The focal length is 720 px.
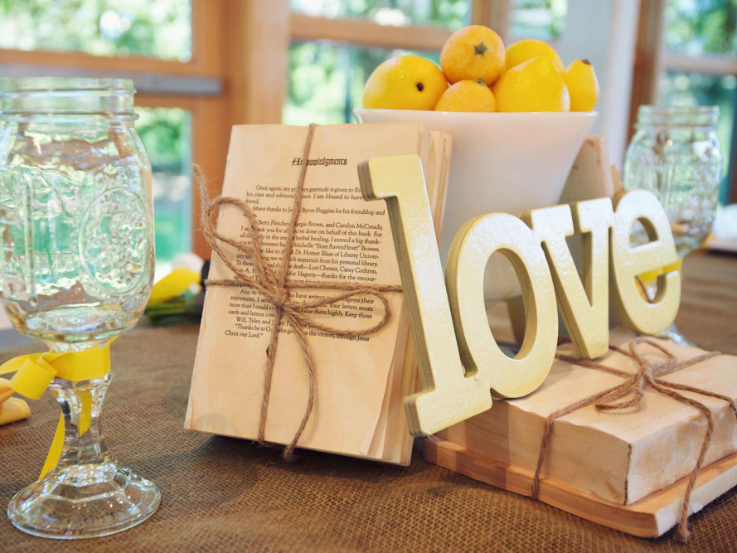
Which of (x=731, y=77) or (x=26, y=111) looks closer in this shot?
(x=26, y=111)

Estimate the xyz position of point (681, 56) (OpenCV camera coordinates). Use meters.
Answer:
(1.48, -1.04, 3.39)

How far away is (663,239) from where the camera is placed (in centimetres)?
88

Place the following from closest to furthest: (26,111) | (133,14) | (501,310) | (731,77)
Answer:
(26,111) → (501,310) → (133,14) → (731,77)

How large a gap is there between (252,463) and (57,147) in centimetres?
31

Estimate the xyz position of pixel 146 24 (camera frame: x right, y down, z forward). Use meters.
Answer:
(-0.63, -0.72, 2.05)

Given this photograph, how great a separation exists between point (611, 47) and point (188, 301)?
2.14 metres

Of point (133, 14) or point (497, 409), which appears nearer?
point (497, 409)

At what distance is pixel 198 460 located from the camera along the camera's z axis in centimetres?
64

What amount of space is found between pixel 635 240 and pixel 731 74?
10.2 feet

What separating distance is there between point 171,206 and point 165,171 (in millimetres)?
118

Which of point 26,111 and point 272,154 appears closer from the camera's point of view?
point 26,111

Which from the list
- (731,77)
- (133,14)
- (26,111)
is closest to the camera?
(26,111)

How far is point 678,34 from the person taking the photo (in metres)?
3.43

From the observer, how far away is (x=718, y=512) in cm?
58

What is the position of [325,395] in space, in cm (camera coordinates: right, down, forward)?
(-4, 10, 63)

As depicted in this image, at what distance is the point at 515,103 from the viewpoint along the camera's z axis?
0.74 meters

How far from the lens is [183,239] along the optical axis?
7.56ft

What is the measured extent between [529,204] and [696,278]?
1.00 metres

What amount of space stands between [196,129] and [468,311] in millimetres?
1776

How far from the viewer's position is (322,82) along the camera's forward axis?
2391 mm

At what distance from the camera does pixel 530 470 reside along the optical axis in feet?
1.98

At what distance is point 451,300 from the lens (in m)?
0.58
